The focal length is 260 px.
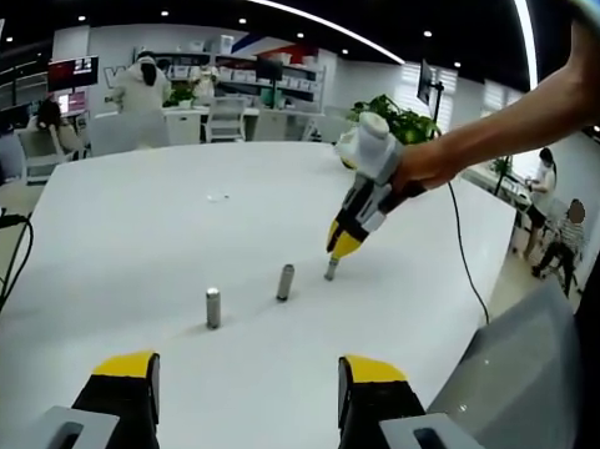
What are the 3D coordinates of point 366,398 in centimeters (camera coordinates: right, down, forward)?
(2.5, 5.8, 7.4)

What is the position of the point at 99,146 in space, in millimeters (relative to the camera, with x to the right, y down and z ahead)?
(-897, -379, 911)

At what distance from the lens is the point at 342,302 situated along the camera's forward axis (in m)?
0.371

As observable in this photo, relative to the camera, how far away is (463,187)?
1413mm

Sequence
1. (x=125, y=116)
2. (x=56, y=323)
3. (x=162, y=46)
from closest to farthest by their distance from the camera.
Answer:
(x=56, y=323)
(x=125, y=116)
(x=162, y=46)

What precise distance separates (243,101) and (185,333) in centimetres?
315.1

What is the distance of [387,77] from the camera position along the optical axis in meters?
5.707

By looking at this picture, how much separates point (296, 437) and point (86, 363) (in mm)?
235

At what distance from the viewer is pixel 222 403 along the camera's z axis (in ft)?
0.668

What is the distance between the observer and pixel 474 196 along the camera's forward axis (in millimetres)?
1284

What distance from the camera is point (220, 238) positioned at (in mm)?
459

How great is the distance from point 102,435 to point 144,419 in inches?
0.72

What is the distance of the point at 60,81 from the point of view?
1.727 metres

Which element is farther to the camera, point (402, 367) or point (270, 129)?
point (270, 129)

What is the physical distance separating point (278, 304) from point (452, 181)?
5.091 ft

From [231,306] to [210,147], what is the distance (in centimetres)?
91.6

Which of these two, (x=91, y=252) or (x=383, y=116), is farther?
(x=383, y=116)

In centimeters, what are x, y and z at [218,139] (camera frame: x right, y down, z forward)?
(-93.9, -103.5, 292.9)

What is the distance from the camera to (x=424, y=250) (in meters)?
0.571

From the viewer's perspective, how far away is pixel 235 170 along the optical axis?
82.1 centimetres

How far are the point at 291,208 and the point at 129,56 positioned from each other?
589.9 centimetres

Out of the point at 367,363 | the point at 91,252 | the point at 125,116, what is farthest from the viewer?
the point at 125,116

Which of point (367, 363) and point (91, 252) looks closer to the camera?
point (367, 363)
